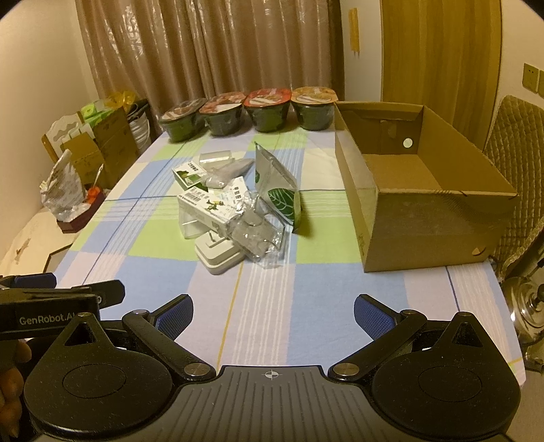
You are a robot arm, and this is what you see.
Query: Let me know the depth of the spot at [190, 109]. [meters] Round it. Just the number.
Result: 0.69
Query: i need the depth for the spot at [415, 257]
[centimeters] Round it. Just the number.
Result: 29
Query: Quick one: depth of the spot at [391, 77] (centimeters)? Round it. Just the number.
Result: 64
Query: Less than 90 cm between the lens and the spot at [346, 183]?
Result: yes
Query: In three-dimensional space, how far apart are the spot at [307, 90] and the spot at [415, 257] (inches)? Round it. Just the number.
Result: 24
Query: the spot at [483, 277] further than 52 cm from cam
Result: no
